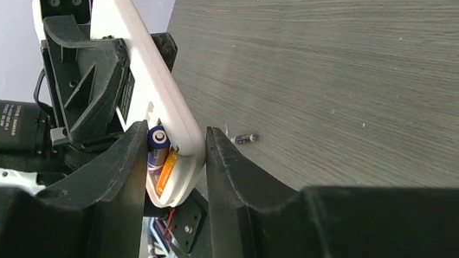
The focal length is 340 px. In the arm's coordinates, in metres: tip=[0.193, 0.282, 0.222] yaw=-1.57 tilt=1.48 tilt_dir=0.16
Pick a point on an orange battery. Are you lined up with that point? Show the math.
Orange battery: pixel (173, 157)
Going straight down, the gripper lands at: (431, 187)
Error right in the picture: about 0.002 m
Error up in the picture: about -0.012 m (as if seen from straight overhead; perspective puts the point's pixel above the landing spot)
Picture right, in the arm's axes = (cos(yaw), sin(yaw)) = (cos(-1.57), sin(-1.57)) = (0.001, -1.000)
Picture up, in the arm's axes = (-sin(yaw), cos(yaw)) = (1.000, 0.001)
Move = error right * picture right + error up * picture up = 0.002 * (0.001, -1.000) + (-0.012) * (1.000, 0.001) = (-0.012, -0.002) m
Target = tip + move = (0.193, 0.282) + (-0.012, -0.002) = (0.181, 0.280) m
Distance to move = sqrt((-0.012)^2 + (-0.002)^2) = 0.012 m
Lined up (within 0.02 m)? 0.012 < 0.02, so yes
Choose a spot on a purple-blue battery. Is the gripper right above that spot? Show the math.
Purple-blue battery: pixel (158, 139)
Going straight down, the gripper lands at: (431, 187)
Error right in the picture: about 0.017 m (as if seen from straight overhead; perspective puts the point's pixel left of the landing spot)
Error up in the picture: about -0.012 m (as if seen from straight overhead; perspective puts the point's pixel above the landing spot)
Picture right, in the arm's axes = (cos(yaw), sin(yaw)) = (cos(-1.57), sin(-1.57)) = (0.001, -1.000)
Picture up, in the arm's axes = (-sin(yaw), cos(yaw)) = (1.000, 0.001)
Move = error right * picture right + error up * picture up = 0.017 * (0.001, -1.000) + (-0.012) * (1.000, 0.001) = (-0.012, -0.017) m
Target = tip + move = (0.193, 0.282) + (-0.012, -0.017) = (0.181, 0.265) m
Distance to move = sqrt((-0.012)^2 + (-0.017)^2) = 0.021 m
Lined up (within 0.02 m)? 0.021 >= 0.02, so no
